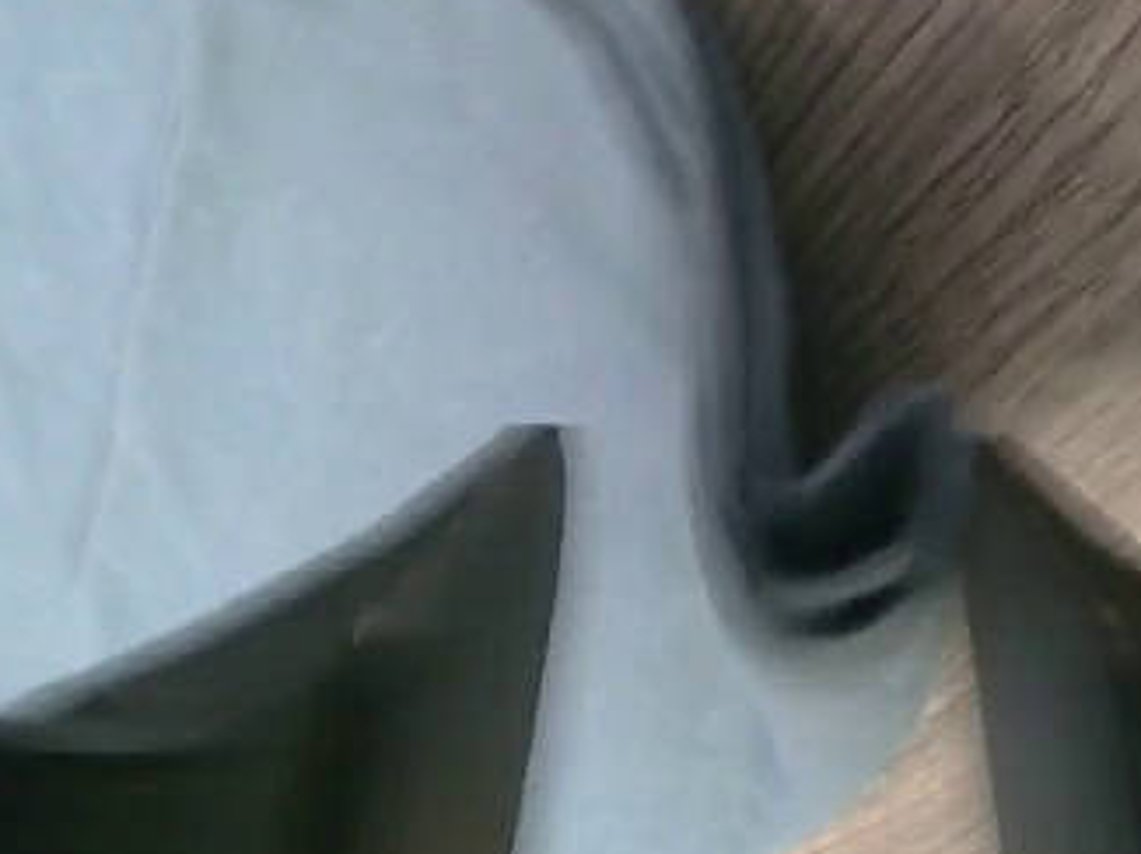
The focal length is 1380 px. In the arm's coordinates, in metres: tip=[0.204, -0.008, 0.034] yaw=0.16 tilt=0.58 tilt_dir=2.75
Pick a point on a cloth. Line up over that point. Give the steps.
Cloth: pixel (194, 113)
Going straight down, the gripper lands at: (855, 338)
Offset right in the picture ≈ -0.111 m
Offset up in the picture ≈ 0.005 m
Picture right, in the arm's axes = (cos(yaw), sin(yaw)) = (cos(0.16), sin(0.16)) = (0.987, 0.159)
Picture up, in the arm's axes = (-sin(yaw), cos(yaw)) = (-0.159, 0.987)
Move = offset right × picture right + offset up × picture up = -0.111 × (0.987, 0.159) + 0.005 × (-0.159, 0.987) = (-0.110, -0.013) m
New position = tip + move = (0.204, -0.008) + (-0.110, -0.013) = (0.094, -0.021) m
Length of the move = √((-0.110)² + (-0.013)²) = 0.111 m
Already lined up (within 0.02 m)? 0.111 ≥ 0.02, so no
